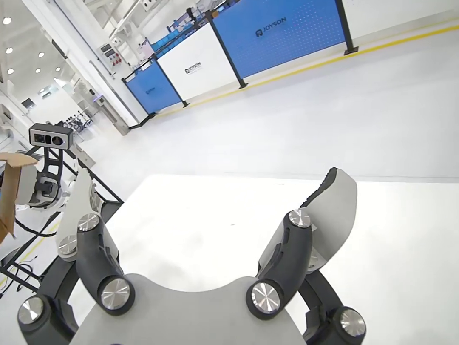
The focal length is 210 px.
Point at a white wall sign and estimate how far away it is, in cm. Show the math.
Pixel: (198, 67)
Endpoints: (183, 41), (208, 91)
Apparent size = √((208 - 183)² + (91 - 41)²) = 56 px
Real size ≈ 77.6 cm
Distance from the camera = focal length × real size / apparent size = 210 × 77.6 / 56 = 291.0 cm
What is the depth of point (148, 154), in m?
3.106
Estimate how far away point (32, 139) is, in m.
0.343
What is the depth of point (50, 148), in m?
0.350
